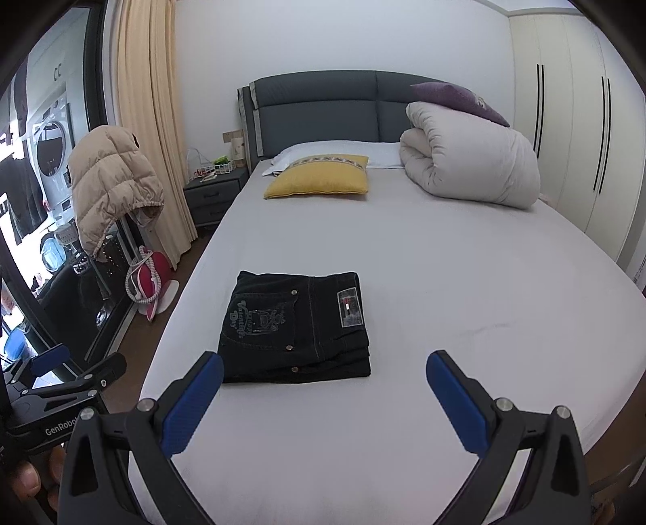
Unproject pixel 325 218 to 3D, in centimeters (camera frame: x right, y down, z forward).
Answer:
(0.4, -21.5, 81.8)

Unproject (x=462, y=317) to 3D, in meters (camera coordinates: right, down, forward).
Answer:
(0.285, 0.073, 0.450)

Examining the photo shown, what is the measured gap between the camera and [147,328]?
44.40 inches

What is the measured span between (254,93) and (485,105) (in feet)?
5.166

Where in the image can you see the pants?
(296, 327)

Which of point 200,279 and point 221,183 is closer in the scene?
point 200,279

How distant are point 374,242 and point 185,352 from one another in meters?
0.550

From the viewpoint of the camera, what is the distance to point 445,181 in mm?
867

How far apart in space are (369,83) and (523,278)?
5.900ft

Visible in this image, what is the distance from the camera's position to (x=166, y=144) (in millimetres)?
1290

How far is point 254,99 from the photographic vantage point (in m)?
1.457

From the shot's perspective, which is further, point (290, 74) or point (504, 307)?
point (290, 74)

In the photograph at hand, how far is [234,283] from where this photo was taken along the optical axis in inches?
22.35

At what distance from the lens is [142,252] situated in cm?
112.4

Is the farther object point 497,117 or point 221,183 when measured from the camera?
point 221,183

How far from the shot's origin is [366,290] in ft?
1.733

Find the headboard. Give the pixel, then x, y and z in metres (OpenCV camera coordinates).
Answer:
[323, 106], at (-0.007, -1.343, 1.553)

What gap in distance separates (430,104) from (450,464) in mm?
1352

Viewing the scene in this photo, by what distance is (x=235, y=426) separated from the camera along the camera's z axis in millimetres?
301
